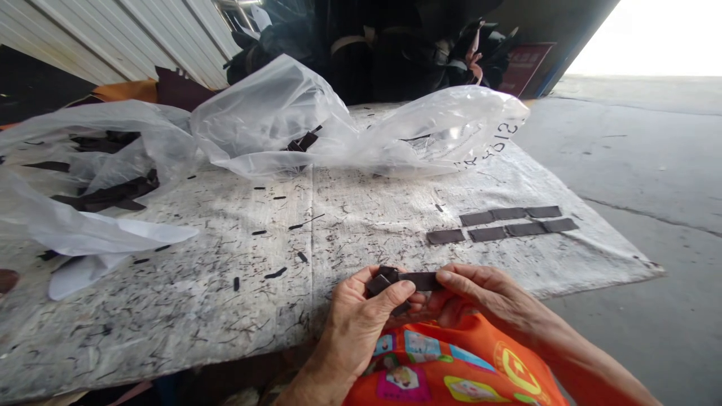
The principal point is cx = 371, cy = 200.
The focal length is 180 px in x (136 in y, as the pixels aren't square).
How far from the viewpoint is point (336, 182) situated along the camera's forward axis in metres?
0.324

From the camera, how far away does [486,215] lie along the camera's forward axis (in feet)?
0.911

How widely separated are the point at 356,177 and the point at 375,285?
0.230 metres

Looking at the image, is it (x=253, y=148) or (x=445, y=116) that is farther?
(x=253, y=148)

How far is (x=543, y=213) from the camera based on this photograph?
0.281 m

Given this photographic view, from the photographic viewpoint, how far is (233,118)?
0.778 feet

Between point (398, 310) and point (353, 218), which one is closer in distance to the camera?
point (398, 310)

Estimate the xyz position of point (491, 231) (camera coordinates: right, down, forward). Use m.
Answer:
(0.179, 0.061, 0.263)

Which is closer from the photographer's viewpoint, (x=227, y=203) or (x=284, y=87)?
(x=284, y=87)

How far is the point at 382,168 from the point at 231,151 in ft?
0.794

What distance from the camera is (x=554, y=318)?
143mm

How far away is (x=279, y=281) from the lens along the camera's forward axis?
223 millimetres

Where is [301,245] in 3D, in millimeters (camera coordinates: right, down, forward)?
(-100, 85, 251)

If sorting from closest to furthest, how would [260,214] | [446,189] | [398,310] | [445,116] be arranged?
[398,310] → [445,116] → [260,214] → [446,189]

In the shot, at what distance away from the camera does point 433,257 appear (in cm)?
24.1

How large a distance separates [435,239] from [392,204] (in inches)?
3.69

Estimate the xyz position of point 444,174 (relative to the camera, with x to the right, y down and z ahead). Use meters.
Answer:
(0.137, -0.064, 0.332)

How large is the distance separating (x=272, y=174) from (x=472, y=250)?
0.352 meters

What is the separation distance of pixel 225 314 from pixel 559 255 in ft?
1.433

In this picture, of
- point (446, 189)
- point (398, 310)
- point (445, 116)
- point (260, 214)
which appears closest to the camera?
point (398, 310)

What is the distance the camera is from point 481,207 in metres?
0.287

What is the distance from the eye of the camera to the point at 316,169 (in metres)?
0.352

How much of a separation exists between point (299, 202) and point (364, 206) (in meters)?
0.110
